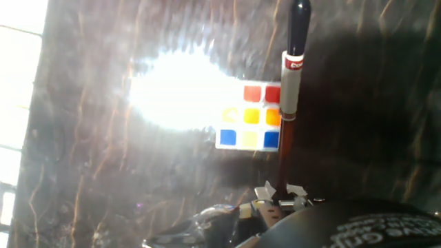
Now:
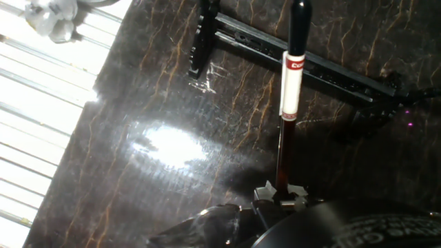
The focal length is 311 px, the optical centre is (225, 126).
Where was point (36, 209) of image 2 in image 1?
[31, 82]
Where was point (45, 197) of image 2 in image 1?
[39, 63]
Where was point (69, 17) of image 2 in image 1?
out of view
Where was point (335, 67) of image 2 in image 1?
out of view
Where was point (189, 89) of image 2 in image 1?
out of view
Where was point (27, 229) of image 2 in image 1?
[26, 111]
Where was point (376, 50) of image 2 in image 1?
out of view
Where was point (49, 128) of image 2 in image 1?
out of view
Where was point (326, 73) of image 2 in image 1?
out of view
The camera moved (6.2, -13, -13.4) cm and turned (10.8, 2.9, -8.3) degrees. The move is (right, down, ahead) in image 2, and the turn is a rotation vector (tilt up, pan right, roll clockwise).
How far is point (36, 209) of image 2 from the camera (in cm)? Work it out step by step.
Same point in image 1: (31, 82)
Lens distortion: small
With the camera's turn undone = (31, 82) rotated by (-10.8, -2.9, 8.3) degrees = (16, 111)
Disparity in y = 111 - 209 = -98 px
Pixels from centre = 111 - 126 = -15 px
Depth = (focal length * move down - pixels from centre * move ahead) / disparity = (311 * (-13) - (-15) * (-13.4)) / (-98) = (-4043 - 201) / (-98) = -4244 / (-98) = 43.3 cm
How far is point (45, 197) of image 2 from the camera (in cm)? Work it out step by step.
Same point in image 1: (39, 63)
Lens distortion: small
With the camera's turn undone = (39, 63) rotated by (-10.8, -2.9, 8.3) degrees = (30, 94)
Disparity in y = 94 - 197 = -103 px
Pixels from centre = 94 - 126 = -32 px
Depth = (focal length * move down - pixels from centre * move ahead) / disparity = (311 * (-13) - (-32) * (-13.4)) / (-103) = (-4043 - 428.8) / (-103) = -4471.8 / (-103) = 43.4 cm
